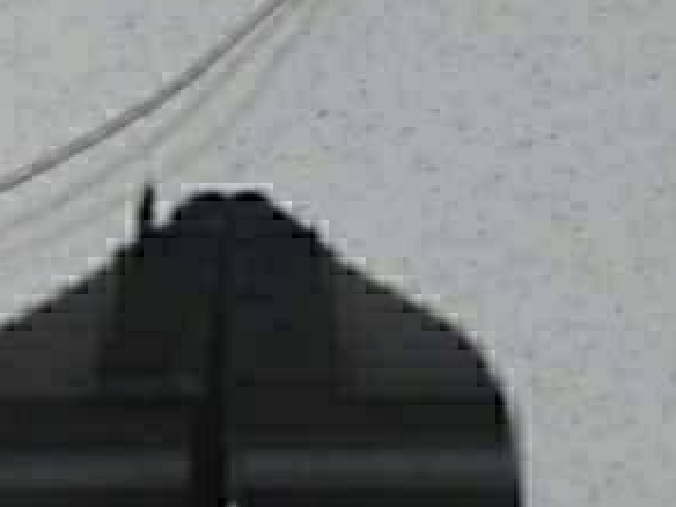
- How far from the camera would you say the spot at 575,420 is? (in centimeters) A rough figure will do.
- 35 cm
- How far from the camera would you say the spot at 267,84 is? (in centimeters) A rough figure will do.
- 42 cm
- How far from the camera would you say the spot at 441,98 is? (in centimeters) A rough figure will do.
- 40 cm
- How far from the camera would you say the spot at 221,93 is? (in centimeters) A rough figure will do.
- 42 cm
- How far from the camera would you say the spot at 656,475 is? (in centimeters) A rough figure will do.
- 34 cm
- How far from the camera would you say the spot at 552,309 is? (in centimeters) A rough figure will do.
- 37 cm
